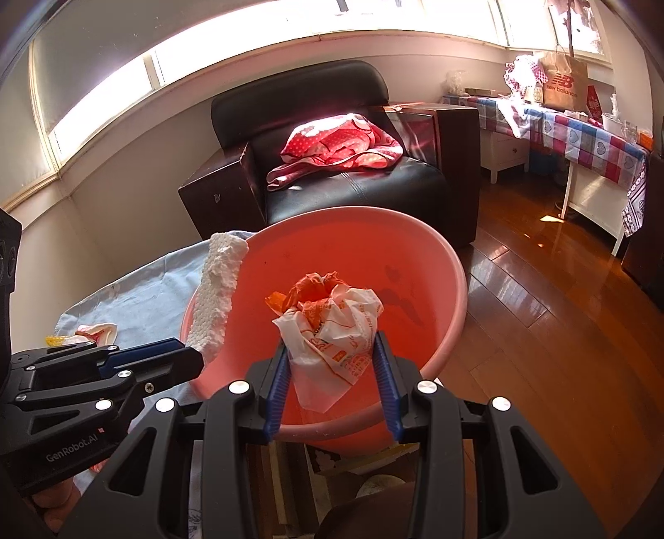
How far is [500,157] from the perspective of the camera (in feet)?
3.91

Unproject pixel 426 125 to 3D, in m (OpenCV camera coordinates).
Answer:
(0.285, -0.452, 0.647)

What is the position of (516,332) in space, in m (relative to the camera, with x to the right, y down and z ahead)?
(0.541, 0.174, 0.601)

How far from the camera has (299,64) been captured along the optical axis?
0.92 m

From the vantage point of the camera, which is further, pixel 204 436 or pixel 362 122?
pixel 362 122

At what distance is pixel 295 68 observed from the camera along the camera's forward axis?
932 mm

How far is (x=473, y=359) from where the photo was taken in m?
0.59

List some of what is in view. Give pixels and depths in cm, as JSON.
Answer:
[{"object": "crumpled orange-and-white wrapper", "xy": [332, 319], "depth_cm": 11.3}]

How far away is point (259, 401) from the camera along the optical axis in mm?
74

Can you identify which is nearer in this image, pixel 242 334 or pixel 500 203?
pixel 242 334

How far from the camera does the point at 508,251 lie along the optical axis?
2.765 feet

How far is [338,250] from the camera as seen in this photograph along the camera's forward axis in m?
0.28

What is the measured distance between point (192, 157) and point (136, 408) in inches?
52.22

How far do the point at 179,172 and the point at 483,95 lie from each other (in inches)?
72.60

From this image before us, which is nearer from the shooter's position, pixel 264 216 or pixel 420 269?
pixel 420 269

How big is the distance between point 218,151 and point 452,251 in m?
1.09

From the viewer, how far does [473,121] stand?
603 millimetres

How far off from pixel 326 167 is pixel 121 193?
113.7 centimetres
